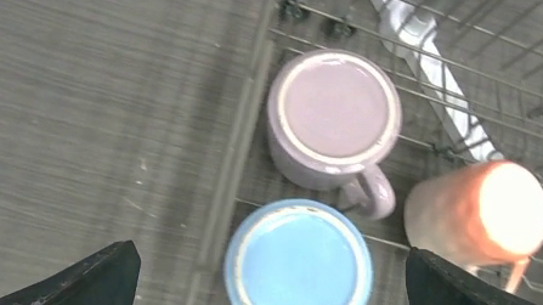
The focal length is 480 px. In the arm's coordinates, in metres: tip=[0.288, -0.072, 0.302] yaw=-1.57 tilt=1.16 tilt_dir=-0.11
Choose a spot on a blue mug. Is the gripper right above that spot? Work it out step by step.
Blue mug: at (298, 264)
Where the gripper would land: (191, 299)
Error right in the picture ≈ 0.063 m
Error up in the picture ≈ 0.020 m
Picture right, in the arm's axes = (cos(yaw), sin(yaw)) = (cos(-1.57), sin(-1.57)) = (0.001, -1.000)
Picture up, in the arm's axes = (-sin(yaw), cos(yaw)) = (1.000, 0.001)
Move = error right · picture right + error up · picture up = 0.063 · (0.001, -1.000) + 0.020 · (1.000, 0.001) = (0.020, -0.063) m
Goal = tip + move = (0.288, -0.072) + (0.020, -0.063) = (0.308, -0.135) m
Distance to move = √(0.020² + (-0.063)²) = 0.066 m
Lined up (within 0.02 m)? 0.066 ≥ 0.02, so no
